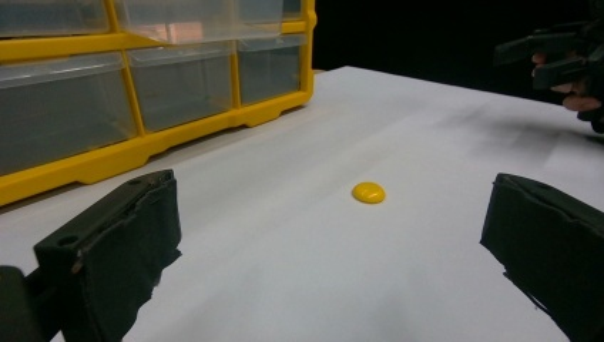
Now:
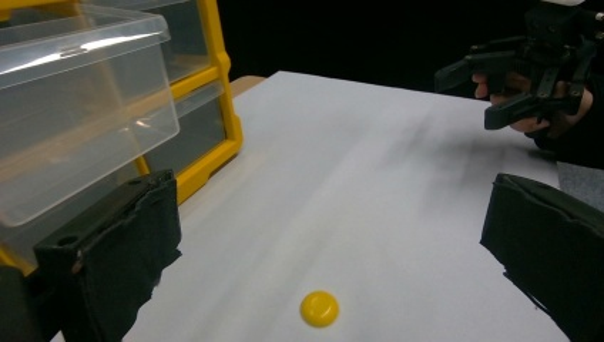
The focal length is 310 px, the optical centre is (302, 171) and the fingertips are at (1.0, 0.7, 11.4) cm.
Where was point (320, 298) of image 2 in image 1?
[370, 186]
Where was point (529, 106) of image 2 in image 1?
[578, 68]
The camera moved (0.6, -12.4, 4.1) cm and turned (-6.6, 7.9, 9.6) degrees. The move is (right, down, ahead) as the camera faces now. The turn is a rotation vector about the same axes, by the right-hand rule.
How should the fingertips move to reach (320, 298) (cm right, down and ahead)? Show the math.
Same point in image 1: (370, 186)
Lens distortion: small
Corrected for the turn = (370, 186) rotated by (6.6, -7.9, -9.6) degrees = (325, 143)
Parallax in y = 143 - 298 = -155 px
Pixels from centre = 143 - 171 = -28 px
Depth = (focal length * move down - pixels from centre * move ahead) / parallax = (310 * (-12.4) - (-28) * 4.1) / (-155) = (-3844 - (-114.8)) / (-155) = -3729.2 / (-155) = 24.1 cm
Right of the camera = (x - centre x) * depth / focal length = (320 - 302) * 24.1 / 310 = 1.4 cm
Down from the camera = (y - centre y) * depth / focal length = (298 - 171) * 24.1 / 310 = 9.9 cm
Offset = (right, down, depth) - fingertips = (1.4, 9.9, 24.1) - (1.0, 0.7, 11.4) = (0.4, 9.2, 12.7) cm
Is that point where the fingertips would close? no
